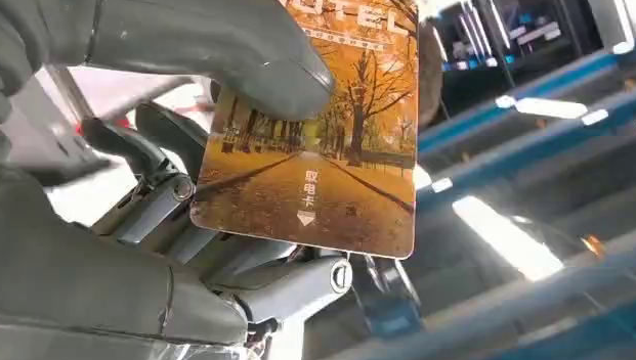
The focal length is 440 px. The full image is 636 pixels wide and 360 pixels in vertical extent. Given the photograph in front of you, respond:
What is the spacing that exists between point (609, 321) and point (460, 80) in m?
3.944

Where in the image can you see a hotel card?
(322, 120)

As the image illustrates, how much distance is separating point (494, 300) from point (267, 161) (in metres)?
2.607

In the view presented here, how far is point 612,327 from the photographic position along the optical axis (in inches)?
83.18

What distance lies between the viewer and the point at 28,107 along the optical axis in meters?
1.324

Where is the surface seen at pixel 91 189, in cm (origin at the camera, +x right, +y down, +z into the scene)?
(-68.2, 2.9, 132.5)

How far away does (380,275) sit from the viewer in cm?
236.3

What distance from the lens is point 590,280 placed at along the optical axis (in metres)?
2.350

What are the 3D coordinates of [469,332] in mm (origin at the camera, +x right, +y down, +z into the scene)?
(834, 844, 2457)

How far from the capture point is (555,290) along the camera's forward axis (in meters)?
2.371

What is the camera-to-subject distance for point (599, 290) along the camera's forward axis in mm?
2351

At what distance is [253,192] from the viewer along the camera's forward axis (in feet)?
0.365

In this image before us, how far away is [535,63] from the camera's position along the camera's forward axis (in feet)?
17.539
